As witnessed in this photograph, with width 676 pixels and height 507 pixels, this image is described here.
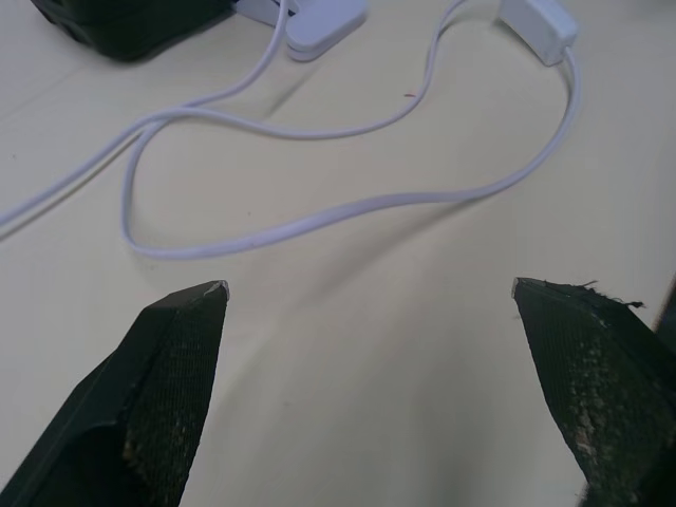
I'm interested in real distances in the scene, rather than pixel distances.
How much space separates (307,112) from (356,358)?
156 mm

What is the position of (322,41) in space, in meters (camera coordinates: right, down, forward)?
(-0.010, -0.144, 0.279)

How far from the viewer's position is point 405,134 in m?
0.237

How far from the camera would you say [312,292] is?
191mm

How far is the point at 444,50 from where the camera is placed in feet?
0.891

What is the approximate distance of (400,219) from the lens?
0.685 feet

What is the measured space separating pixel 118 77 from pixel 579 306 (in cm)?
32.1

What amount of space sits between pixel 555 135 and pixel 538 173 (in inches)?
1.13

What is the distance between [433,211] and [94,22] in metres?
0.248

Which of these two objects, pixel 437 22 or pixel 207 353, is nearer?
pixel 207 353

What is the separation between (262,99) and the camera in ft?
0.861

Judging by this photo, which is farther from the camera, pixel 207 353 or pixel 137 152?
pixel 137 152

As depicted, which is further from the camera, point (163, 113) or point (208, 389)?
point (163, 113)

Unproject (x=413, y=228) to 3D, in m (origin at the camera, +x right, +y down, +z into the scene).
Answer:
(0.037, -0.013, 0.205)

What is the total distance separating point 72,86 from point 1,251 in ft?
0.448

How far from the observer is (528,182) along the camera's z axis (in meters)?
0.213

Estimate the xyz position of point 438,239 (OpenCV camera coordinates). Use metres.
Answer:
(0.048, -0.008, 0.201)

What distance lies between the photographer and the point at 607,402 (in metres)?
0.068

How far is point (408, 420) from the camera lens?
0.144 metres

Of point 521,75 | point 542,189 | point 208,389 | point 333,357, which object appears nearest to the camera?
point 208,389

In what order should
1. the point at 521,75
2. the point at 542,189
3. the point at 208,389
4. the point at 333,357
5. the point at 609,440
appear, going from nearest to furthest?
the point at 609,440
the point at 208,389
the point at 333,357
the point at 542,189
the point at 521,75

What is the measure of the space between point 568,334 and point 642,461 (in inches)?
0.92

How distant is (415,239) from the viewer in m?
0.202
